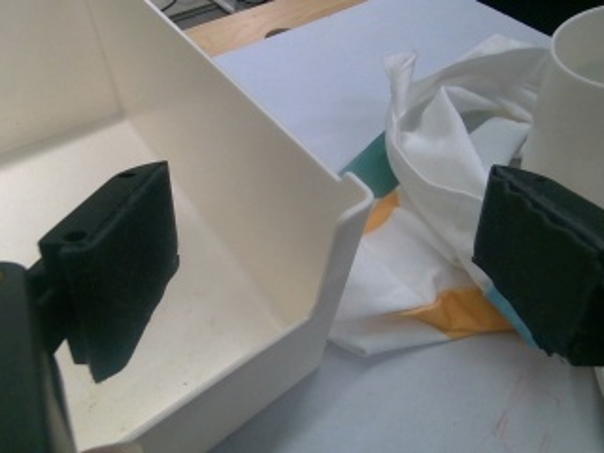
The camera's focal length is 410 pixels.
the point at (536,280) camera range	8.3 centimetres.
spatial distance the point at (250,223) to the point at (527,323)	15.3 centimetres.
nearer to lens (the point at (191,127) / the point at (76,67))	The point at (191,127).
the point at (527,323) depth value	8.7 centimetres.
